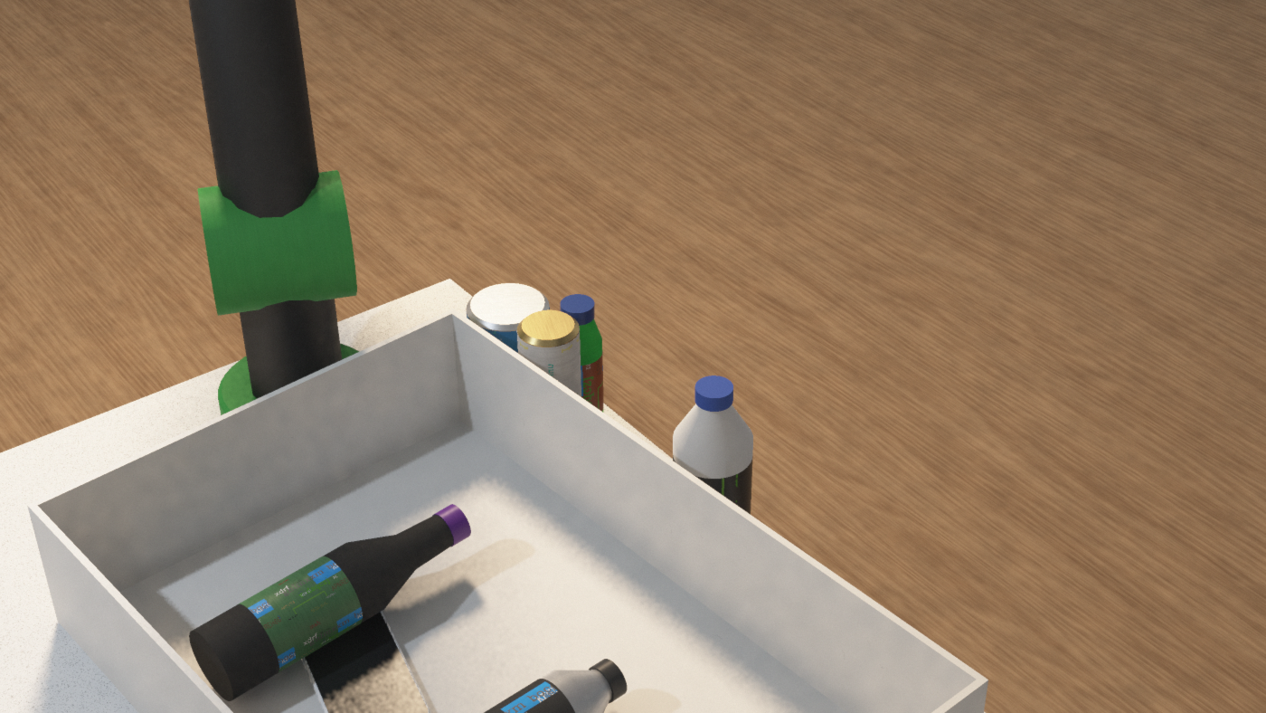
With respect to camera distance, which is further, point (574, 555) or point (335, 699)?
point (574, 555)

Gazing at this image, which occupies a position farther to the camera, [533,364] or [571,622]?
[533,364]

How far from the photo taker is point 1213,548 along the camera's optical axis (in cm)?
282.9

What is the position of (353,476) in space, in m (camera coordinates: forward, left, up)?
(1.577, 0.244, -0.105)

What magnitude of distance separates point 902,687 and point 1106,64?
3.206m

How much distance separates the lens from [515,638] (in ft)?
4.631

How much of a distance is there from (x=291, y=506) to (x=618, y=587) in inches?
11.75

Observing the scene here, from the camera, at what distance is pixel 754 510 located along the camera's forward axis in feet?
9.556

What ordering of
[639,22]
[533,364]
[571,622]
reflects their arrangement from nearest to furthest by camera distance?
[571,622] < [533,364] < [639,22]

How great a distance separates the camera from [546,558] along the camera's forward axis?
1487 millimetres

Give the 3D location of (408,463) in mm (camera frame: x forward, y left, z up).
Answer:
(1590, 198, -94)

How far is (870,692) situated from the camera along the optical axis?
4.302 ft

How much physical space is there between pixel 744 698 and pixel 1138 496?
1742mm

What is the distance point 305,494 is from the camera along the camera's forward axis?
5.086ft

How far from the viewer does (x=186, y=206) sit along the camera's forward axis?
3714 millimetres

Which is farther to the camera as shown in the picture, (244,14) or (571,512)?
(571,512)

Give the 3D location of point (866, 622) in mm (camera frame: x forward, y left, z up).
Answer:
(1281, -166, -189)

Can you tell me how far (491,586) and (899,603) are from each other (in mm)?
1387

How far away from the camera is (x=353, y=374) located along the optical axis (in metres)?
1.526

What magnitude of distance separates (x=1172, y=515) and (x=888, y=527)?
458mm

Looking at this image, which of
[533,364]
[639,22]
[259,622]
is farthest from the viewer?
[639,22]

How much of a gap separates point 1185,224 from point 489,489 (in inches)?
95.85

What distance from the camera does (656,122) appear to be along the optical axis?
3.997 meters
